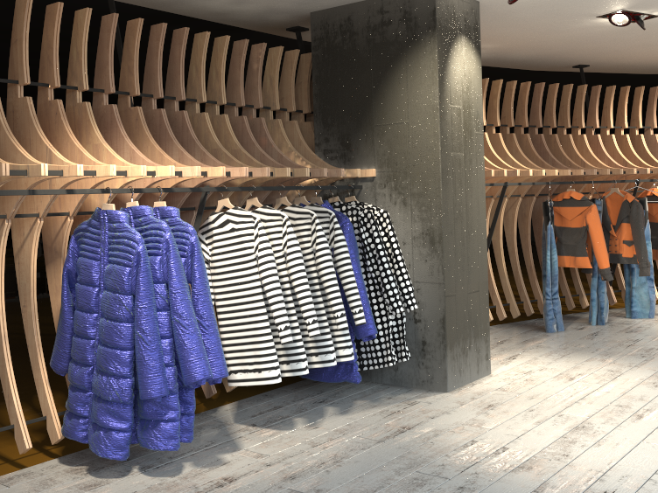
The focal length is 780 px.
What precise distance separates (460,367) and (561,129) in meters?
4.01

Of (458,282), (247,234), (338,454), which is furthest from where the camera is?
(458,282)

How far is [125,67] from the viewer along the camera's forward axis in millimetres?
4901

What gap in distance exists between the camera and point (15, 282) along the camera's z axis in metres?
11.6

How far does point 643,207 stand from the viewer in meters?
7.86

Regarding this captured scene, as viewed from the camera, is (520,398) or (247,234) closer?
(247,234)

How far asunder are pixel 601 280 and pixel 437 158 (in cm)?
301

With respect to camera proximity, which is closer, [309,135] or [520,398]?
[520,398]

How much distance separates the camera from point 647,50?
780 centimetres

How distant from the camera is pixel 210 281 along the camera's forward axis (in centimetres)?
471

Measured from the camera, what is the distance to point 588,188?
8382 millimetres

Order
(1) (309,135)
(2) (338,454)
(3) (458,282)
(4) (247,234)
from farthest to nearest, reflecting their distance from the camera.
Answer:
(1) (309,135)
(3) (458,282)
(4) (247,234)
(2) (338,454)

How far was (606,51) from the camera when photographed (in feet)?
25.6

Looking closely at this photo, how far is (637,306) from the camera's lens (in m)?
7.95

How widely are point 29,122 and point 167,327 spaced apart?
1.41 meters

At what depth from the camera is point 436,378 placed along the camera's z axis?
5370 millimetres

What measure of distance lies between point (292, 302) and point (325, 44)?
2.20 metres

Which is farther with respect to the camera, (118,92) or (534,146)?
(534,146)

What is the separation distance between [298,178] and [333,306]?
3.91 feet

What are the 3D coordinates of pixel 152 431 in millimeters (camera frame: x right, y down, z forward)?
(-863, 905, 3903)

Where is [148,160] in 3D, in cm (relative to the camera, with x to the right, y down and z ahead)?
(-105, -50, 454)

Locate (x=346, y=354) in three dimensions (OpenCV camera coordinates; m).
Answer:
(0.11, 0.68, 4.94)

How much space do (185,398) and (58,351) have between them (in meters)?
0.75
